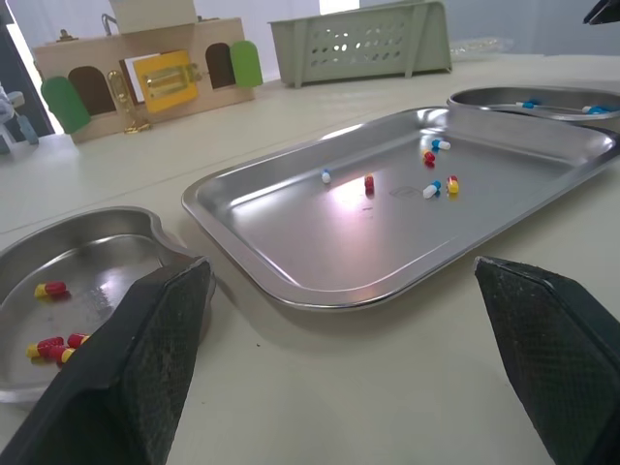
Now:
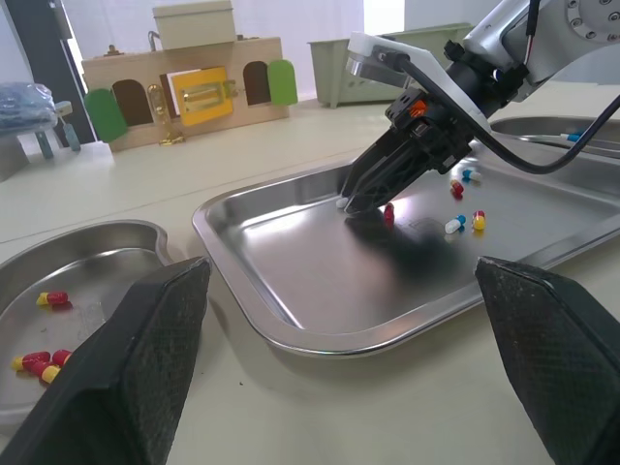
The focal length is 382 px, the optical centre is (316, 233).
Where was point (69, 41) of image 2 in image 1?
[9, 26]
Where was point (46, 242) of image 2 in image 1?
[34, 234]
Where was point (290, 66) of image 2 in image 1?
[252, 47]
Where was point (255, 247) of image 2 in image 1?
[246, 224]
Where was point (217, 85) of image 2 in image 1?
[180, 69]
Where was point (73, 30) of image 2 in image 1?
[13, 14]
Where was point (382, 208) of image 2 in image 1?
[362, 180]
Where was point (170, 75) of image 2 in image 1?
[129, 60]
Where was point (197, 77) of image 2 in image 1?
[158, 61]
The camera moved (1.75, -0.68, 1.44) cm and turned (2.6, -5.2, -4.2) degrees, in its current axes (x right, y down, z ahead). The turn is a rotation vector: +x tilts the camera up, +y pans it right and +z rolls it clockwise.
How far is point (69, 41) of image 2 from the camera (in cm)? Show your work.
Match in image 1: (9, 26)
Lens distortion: too large to triangulate
Depth ≈ 72.7 cm
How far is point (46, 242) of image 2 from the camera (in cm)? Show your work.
Match in image 1: (34, 234)
Lens distortion: too large to triangulate
Depth ≈ 26.2 cm
